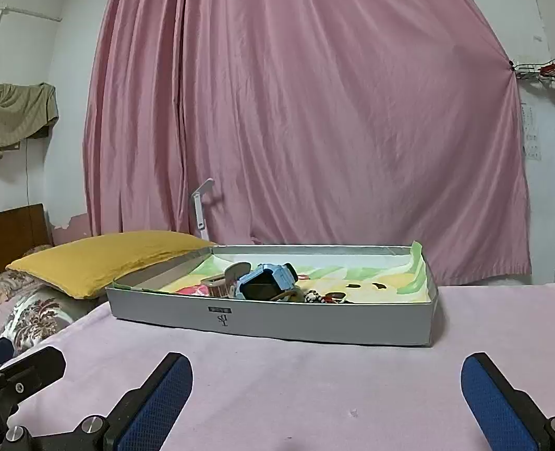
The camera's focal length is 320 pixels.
How far is the point at 112,141 from the point at 164,308? Use meters. Reply in plain English.
The distance is about 1.87 m.
For the point at 164,308 and the point at 363,321, how much farther from the camera is the first? Use meters. Reply in plain English.
The point at 164,308 sits 0.07 m further back.
Estimate how far from the lens the point at 327,98 is. Use meters. Reply in plain English.
1.34 m from the camera.
Now find how far the point at 363,321 is from the point at 336,99. Use meters. Reply in plain English.
approx 1.27 m
